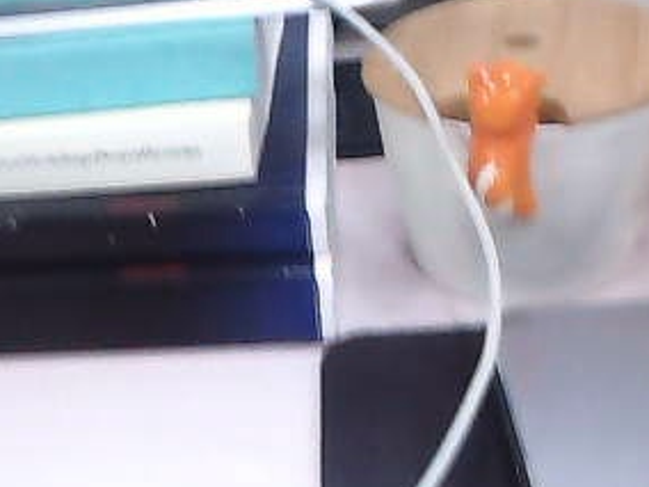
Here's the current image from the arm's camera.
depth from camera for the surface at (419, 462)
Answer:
The camera is 0.311 metres from the surface at (419, 462).
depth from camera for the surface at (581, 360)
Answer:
The camera is 0.325 metres from the surface at (581, 360).
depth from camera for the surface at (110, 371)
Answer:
The camera is 0.356 metres from the surface at (110, 371).
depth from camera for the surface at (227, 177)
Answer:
The camera is 0.366 metres from the surface at (227, 177).
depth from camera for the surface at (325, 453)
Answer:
The camera is 0.316 metres from the surface at (325, 453).
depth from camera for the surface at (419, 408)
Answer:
The camera is 0.331 metres from the surface at (419, 408).
